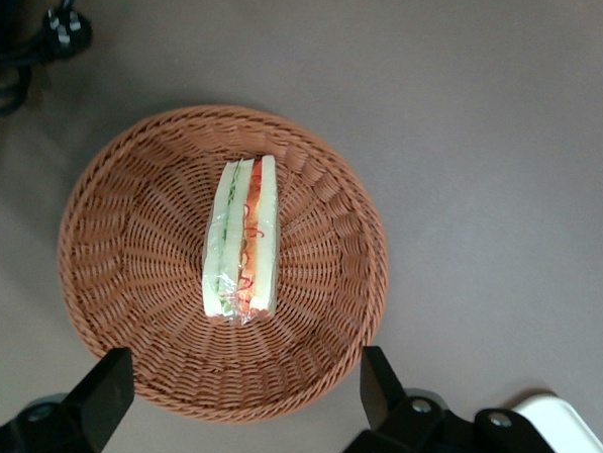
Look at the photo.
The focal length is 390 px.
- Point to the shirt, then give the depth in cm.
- I don't see any shirt in this image.
